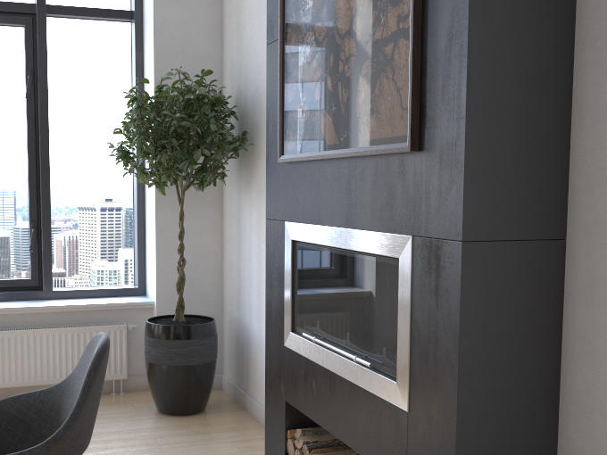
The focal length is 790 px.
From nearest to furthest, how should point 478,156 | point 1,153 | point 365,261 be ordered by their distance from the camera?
point 478,156 < point 365,261 < point 1,153

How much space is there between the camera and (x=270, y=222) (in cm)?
336

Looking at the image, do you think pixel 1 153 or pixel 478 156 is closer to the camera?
pixel 478 156

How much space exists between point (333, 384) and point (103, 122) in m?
3.17

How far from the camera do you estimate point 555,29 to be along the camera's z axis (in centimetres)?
211

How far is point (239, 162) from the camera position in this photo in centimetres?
482

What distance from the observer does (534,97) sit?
209cm

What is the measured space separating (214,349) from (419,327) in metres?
2.57

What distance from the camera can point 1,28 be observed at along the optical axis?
5030 millimetres

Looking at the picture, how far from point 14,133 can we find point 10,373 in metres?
1.56

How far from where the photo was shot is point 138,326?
16.9 ft

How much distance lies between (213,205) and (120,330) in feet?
3.31

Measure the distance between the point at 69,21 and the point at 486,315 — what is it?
4.03 m

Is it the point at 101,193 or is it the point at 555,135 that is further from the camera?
the point at 101,193

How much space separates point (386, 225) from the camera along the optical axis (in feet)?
7.89

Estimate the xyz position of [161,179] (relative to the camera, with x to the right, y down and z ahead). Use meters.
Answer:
(-0.81, -0.27, 4.45)

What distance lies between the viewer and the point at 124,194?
5.38m

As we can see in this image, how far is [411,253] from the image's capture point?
226 cm

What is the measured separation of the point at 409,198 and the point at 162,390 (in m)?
2.70

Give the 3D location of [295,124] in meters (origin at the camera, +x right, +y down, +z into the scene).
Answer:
(-0.03, -0.39, 3.05)

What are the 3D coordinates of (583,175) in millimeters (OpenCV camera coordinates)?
(718, -133, 2100)

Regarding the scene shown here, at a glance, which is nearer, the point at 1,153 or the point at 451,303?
the point at 451,303

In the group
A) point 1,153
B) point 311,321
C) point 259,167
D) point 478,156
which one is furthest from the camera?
point 1,153
